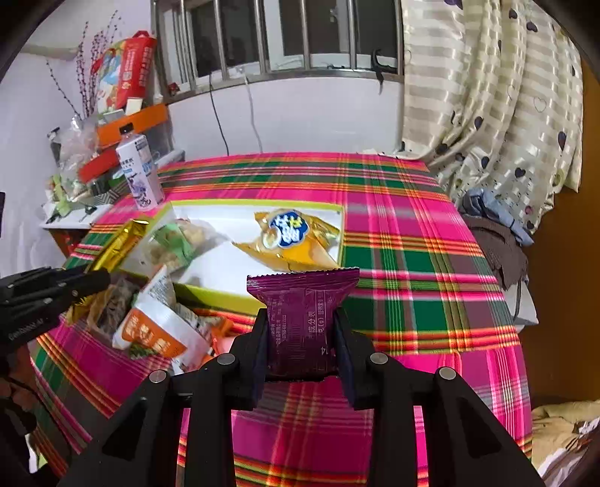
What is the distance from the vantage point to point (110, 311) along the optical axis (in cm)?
19.3

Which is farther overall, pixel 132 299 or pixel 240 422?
pixel 132 299

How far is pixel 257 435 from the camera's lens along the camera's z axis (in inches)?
5.27

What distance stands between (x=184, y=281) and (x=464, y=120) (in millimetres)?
703

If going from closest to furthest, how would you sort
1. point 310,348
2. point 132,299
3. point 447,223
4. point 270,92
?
point 310,348 → point 132,299 → point 447,223 → point 270,92

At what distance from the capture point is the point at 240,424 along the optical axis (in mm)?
140

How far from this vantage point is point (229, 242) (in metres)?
0.292

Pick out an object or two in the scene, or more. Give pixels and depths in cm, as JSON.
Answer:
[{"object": "purple snack packet", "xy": [302, 318], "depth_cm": 10.8}, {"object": "tray", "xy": [209, 290], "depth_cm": 19.8}]

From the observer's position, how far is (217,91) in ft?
1.993

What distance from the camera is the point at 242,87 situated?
592mm

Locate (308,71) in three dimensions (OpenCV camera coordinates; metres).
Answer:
(0.027, -0.555, 0.538)

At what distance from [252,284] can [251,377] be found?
50 mm

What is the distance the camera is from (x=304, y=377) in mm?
101

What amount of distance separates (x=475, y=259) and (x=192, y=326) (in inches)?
13.20

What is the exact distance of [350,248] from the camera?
10.88 inches

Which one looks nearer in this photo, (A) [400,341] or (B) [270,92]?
(A) [400,341]

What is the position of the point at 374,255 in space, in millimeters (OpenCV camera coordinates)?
(89, 1, 264)

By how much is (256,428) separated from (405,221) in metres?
0.313
